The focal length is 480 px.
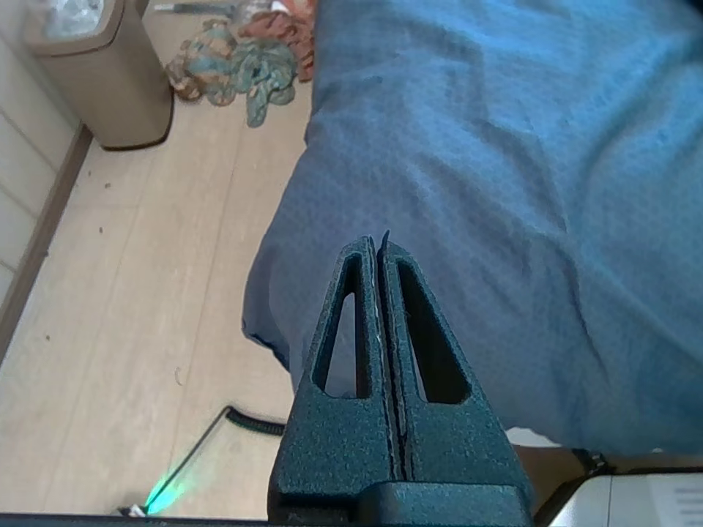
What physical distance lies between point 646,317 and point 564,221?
0.276 ft

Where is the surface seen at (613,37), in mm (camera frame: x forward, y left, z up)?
(339, -183, 158)

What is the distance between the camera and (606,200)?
0.30 meters

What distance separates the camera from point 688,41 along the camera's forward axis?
0.34 m

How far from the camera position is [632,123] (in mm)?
315

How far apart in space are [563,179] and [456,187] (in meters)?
0.07

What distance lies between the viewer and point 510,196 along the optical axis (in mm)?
297

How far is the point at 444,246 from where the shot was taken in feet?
0.97

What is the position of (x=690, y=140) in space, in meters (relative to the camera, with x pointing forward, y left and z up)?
(0.308, -0.215, 0.078)

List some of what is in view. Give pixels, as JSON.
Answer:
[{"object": "coiled cable", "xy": [251, 420]}]

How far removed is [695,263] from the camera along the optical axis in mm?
290

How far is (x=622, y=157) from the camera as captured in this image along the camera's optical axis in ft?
1.00

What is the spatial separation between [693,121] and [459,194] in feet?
0.53

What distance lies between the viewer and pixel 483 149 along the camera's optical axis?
1.021 feet
